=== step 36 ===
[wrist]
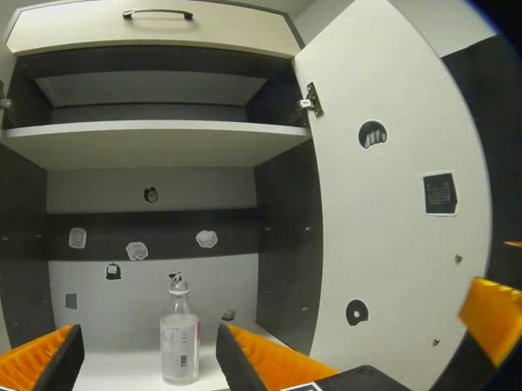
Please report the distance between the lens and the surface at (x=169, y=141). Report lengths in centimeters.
41.0
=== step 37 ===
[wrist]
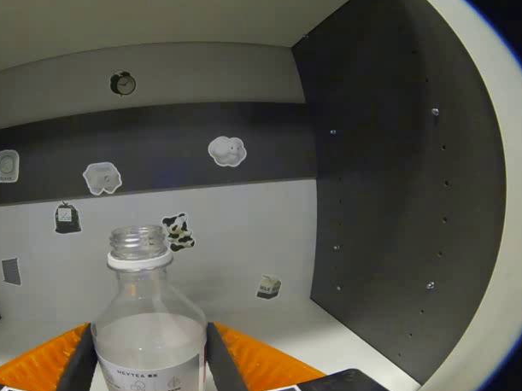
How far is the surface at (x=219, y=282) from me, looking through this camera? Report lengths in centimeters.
33.9
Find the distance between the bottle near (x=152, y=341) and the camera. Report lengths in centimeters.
9.8
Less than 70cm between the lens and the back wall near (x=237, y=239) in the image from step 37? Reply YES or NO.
YES.
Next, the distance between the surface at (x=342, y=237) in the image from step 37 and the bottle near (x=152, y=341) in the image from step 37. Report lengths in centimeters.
27.4
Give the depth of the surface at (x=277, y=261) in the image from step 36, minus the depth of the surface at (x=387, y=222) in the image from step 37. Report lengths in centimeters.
29.5
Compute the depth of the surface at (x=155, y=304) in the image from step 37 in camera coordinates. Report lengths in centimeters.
10.9
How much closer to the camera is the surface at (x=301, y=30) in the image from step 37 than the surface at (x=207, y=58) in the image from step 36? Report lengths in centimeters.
10.7
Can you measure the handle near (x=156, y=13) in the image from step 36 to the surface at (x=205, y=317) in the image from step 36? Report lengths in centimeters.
70.9
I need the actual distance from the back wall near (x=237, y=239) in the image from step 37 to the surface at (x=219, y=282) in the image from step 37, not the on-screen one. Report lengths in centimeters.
6.8
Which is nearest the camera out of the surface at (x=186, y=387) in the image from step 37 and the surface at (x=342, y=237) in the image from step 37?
surface at (x=186, y=387) in the image from step 37
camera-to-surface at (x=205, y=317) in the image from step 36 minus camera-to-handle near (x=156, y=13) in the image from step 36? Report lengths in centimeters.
21.7
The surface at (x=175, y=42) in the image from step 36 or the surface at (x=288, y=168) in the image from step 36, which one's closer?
surface at (x=175, y=42) in the image from step 36
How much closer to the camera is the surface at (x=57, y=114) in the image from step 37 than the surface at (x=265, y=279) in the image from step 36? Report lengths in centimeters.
34.4
